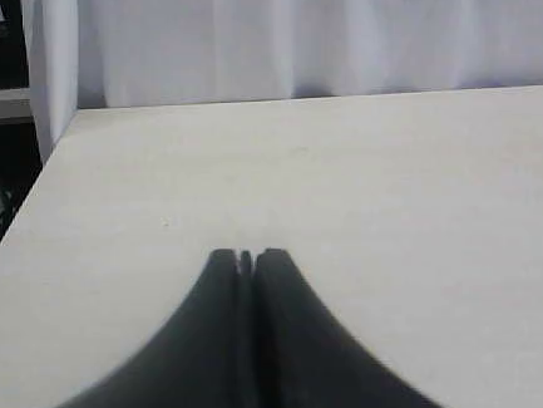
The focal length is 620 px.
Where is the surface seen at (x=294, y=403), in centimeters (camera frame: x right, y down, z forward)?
(0.2, 2.1, 6.7)

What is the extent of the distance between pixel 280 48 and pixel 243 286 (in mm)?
567

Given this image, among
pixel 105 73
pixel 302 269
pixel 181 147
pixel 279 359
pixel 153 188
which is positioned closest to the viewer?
pixel 279 359

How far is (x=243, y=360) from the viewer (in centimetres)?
8.1

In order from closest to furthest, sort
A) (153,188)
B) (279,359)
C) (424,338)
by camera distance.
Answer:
1. (279,359)
2. (424,338)
3. (153,188)

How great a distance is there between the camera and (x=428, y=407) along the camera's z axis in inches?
2.70

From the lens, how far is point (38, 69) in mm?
611

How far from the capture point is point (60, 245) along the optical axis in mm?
469

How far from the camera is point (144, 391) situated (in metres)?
0.068

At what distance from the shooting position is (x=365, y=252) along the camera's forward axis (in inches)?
17.74

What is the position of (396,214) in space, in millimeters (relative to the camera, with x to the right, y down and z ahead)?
(98, 8, 489)

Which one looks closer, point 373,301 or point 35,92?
point 373,301

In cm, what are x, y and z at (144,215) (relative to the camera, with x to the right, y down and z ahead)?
(-10.2, 0.9, 49.8)

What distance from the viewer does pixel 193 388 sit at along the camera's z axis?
6.9cm

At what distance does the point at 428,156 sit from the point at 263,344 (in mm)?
496

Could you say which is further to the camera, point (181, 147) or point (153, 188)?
point (181, 147)

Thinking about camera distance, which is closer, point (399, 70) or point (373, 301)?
point (373, 301)

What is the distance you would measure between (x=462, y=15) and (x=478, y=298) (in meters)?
0.360

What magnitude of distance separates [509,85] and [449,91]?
0.075m

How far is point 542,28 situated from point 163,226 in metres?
0.464

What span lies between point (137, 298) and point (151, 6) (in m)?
0.321

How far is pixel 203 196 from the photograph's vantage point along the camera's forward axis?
0.520 meters

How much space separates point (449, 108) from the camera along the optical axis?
0.647m
